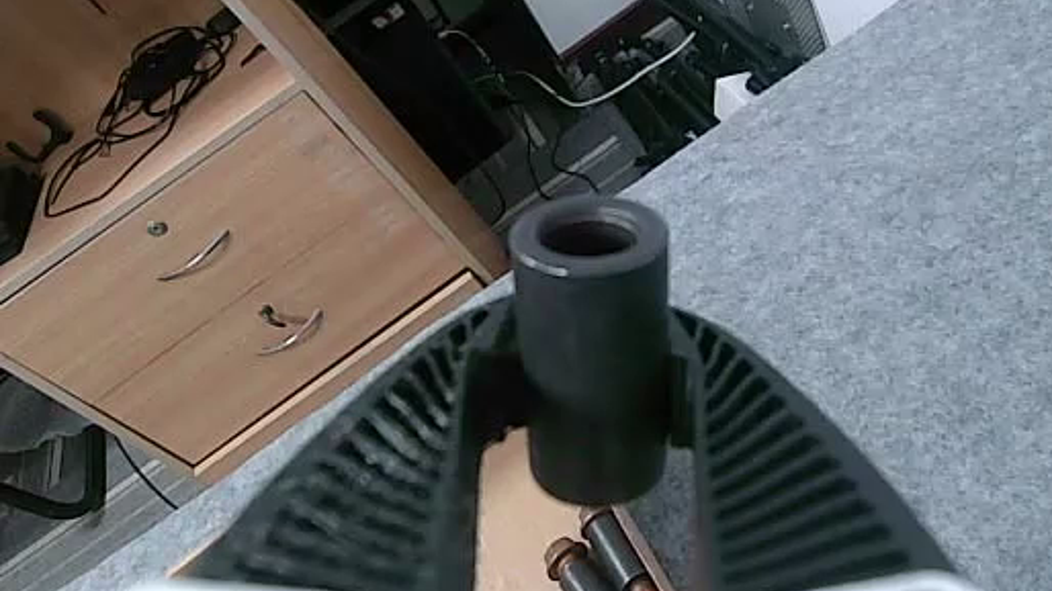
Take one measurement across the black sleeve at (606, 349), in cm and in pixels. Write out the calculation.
Physical size ≈ 2.0 cm
Endpoints: (518, 359), (670, 342)
Size in pixels = sqrt((670 - 518)^2 + (359 - 342)^2) = 153 px
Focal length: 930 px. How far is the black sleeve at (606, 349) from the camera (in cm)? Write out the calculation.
Depth = focal length * physical size / size in pixels = 930 * 2.0 / 153 = 12.2 cm
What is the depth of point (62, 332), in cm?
118.4
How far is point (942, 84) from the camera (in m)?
0.462
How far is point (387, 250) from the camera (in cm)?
129.4
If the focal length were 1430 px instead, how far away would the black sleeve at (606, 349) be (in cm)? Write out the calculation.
Depth = focal length * physical size / size in pixels = 1430 * 2.0 / 153 = 18.7 cm
